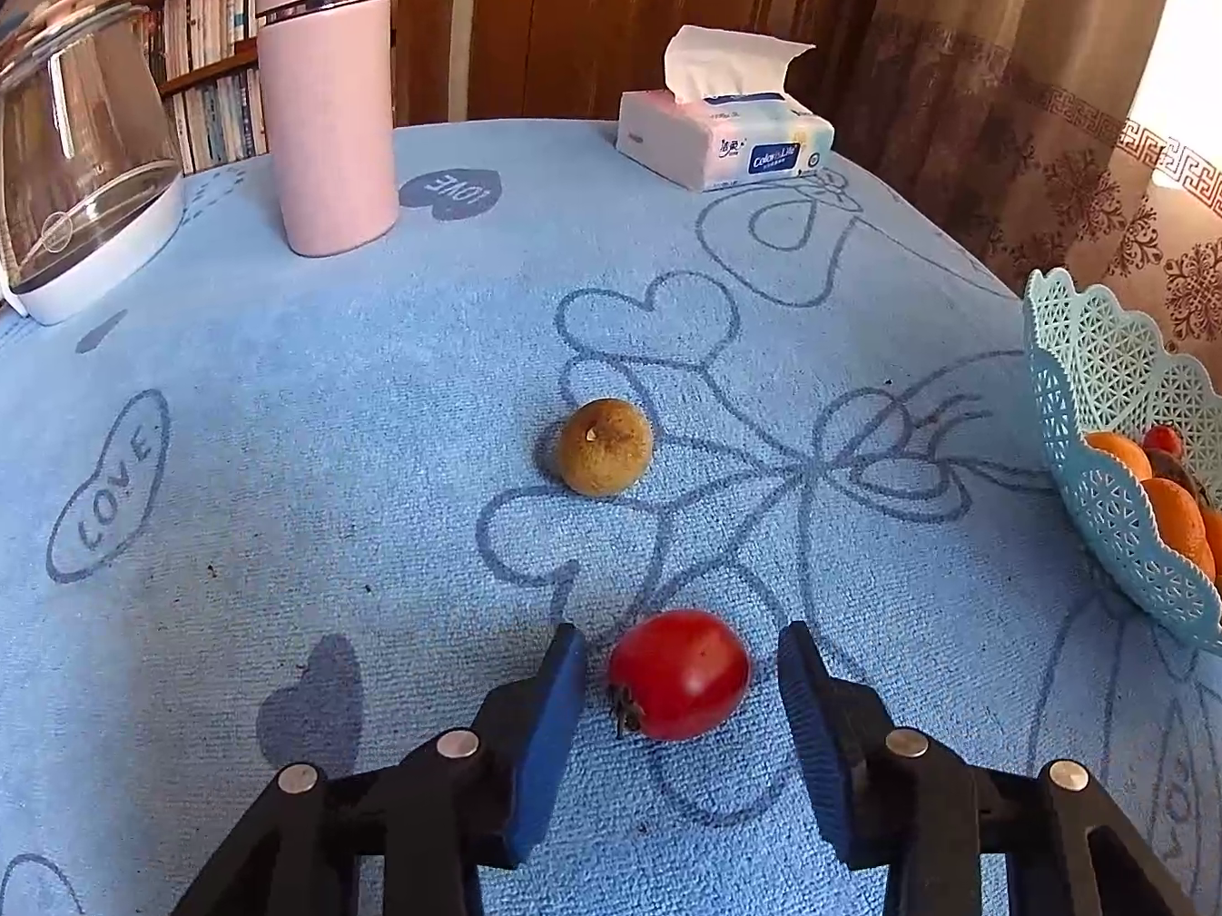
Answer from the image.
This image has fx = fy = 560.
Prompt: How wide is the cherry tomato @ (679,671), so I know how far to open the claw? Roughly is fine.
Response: 3 centimeters

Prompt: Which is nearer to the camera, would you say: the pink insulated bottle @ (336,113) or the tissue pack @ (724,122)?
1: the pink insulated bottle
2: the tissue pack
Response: 1: the pink insulated bottle

